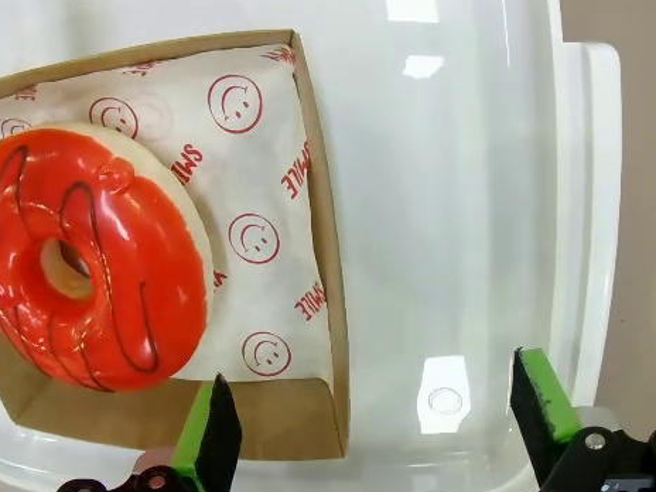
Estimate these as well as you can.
Query: What depth would a depth sensor at the camera report for the spot at (x=559, y=51)? Reply in plain English.
Result: Roughly 117 millimetres.
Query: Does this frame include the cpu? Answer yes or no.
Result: no
Query: Give me the range from the camera to the spot at (x=250, y=342). Reply in plain English.
Result: Somewhere near 181 millimetres.
Query: depth of the cardboard box located at (x=320, y=232)
Reply in plain English.
Result: Close to 157 millimetres.
